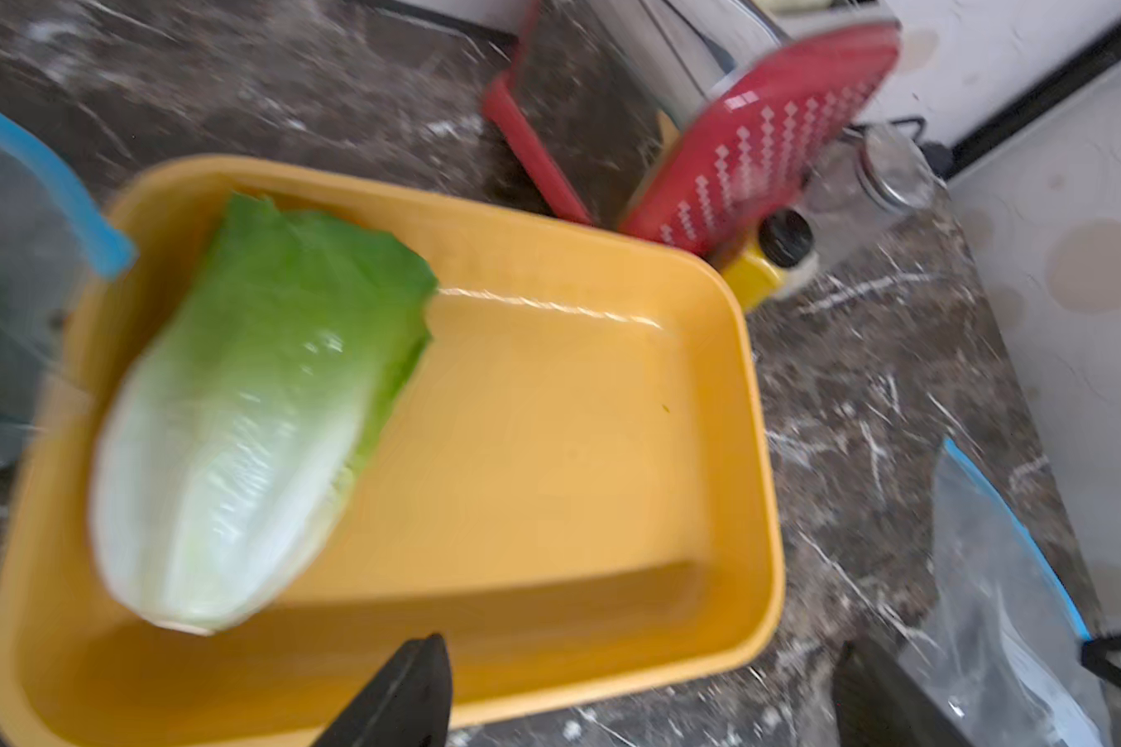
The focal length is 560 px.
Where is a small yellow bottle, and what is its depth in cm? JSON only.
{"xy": [773, 249], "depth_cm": 39.7}
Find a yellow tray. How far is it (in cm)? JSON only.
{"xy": [558, 525], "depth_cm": 35.6}
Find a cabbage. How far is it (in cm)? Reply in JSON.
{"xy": [254, 401], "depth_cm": 22.9}
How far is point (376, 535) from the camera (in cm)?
30.8
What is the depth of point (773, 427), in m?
0.473
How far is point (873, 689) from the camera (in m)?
0.081
